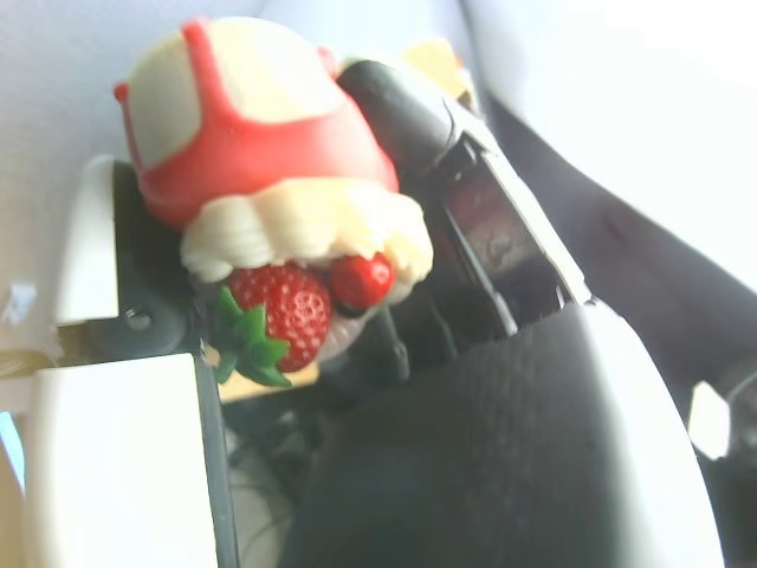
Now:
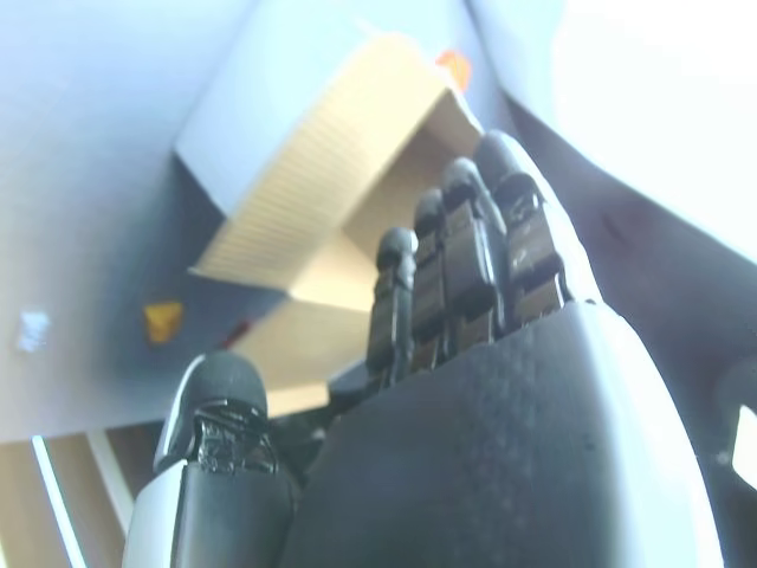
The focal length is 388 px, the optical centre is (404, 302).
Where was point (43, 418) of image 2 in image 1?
[20, 395]
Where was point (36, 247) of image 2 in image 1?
[31, 218]
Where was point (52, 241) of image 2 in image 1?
[48, 212]
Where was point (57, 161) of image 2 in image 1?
[61, 131]
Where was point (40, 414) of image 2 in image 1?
[18, 391]
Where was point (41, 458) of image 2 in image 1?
[4, 441]
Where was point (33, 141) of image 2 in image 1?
[40, 109]
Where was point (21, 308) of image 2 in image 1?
[11, 280]
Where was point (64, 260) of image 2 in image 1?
[58, 232]
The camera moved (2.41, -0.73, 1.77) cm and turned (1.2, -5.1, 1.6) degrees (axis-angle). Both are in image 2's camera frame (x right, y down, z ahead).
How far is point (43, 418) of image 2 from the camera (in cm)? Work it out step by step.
Match in image 1: (20, 395)
Lens distortion: too large to triangulate
Depth by eye ≈ 38.0 cm
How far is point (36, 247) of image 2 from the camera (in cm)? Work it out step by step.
Match in image 1: (31, 218)
Lens distortion: too large to triangulate
Depth by eye ≈ 26.9 cm
